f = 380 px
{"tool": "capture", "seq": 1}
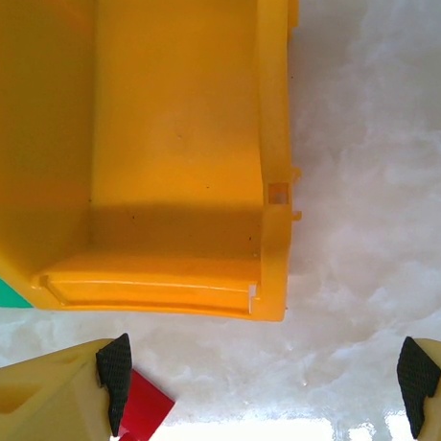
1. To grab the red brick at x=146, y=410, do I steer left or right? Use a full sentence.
Compared with the jaws, the red brick at x=146, y=410 is off to the left.
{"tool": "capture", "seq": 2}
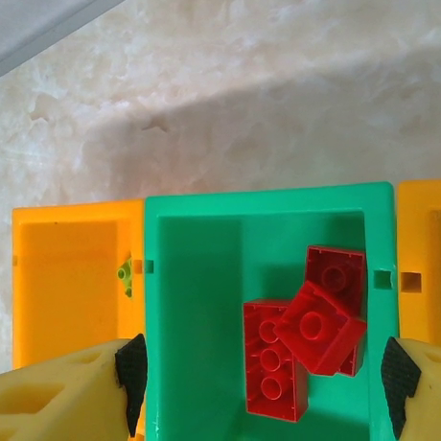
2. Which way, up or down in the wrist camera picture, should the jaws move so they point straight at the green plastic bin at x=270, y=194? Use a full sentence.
Judging by the wrist camera, the tool tip reaches alignment with the green plastic bin at x=270, y=194 by moving up.
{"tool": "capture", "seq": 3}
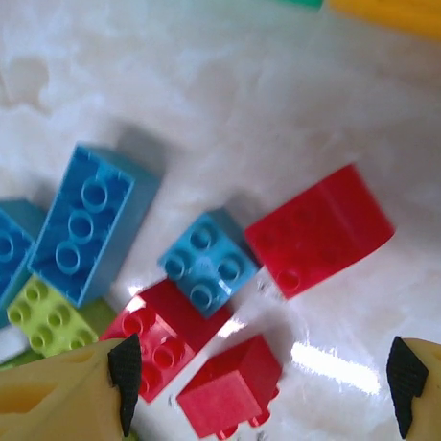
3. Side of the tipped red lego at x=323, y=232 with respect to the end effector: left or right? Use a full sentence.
In the photo, the tipped red lego at x=323, y=232 is found to the right of the gripper.
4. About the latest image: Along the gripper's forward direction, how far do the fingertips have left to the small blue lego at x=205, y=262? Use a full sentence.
In the gripper's forward direction, the gap from the tips to the small blue lego at x=205, y=262 measures 5.7 centimetres.
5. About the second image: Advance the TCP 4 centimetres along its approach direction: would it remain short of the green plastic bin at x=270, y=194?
yes
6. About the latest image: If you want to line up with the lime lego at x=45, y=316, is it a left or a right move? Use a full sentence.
To line up with the lime lego at x=45, y=316, the gripper must shift left.
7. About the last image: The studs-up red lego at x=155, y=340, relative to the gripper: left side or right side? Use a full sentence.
Relative to the gripper, the studs-up red lego at x=155, y=340 is on the left.
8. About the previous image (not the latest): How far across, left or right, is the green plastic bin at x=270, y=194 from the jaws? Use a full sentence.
The lateral move that lines the hand up with the green plastic bin at x=270, y=194 is 0.4 centimetres to the right.
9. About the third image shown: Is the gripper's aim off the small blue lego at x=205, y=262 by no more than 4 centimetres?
yes
